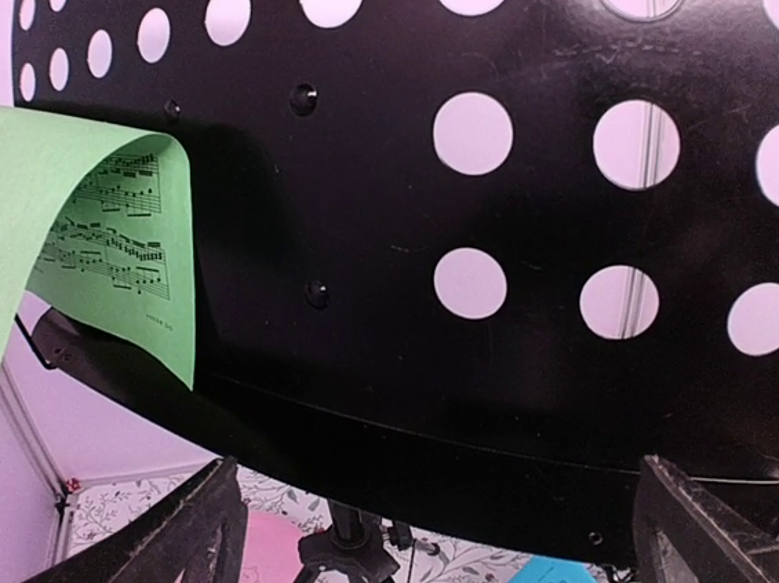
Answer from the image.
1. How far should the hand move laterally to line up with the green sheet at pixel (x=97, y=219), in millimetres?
left 169
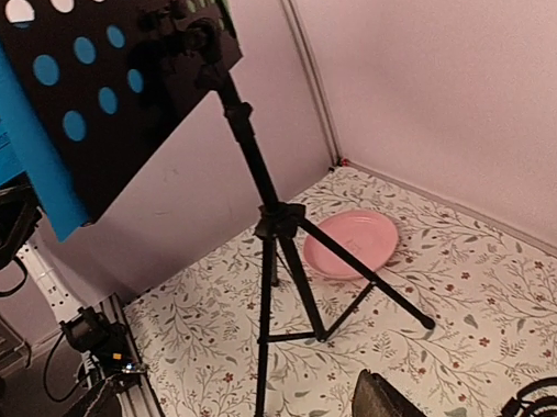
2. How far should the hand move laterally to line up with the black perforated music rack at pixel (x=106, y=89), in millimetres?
left 95
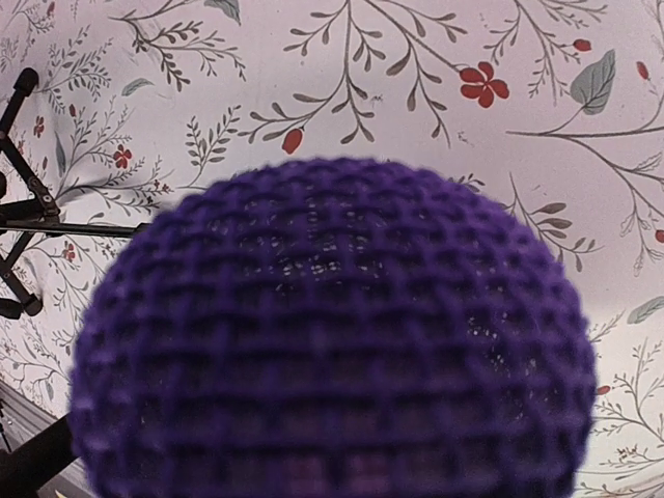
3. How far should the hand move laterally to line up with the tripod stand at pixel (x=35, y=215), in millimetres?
left 184
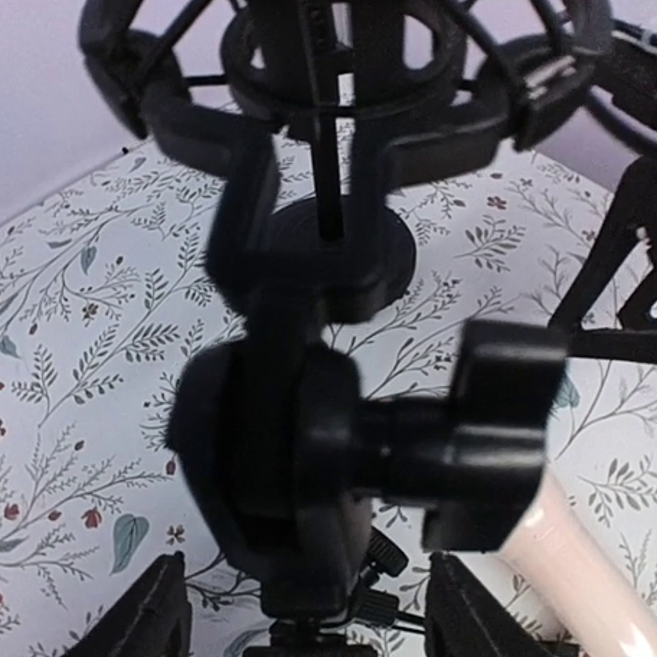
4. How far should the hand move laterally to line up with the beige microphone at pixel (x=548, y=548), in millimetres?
right 101
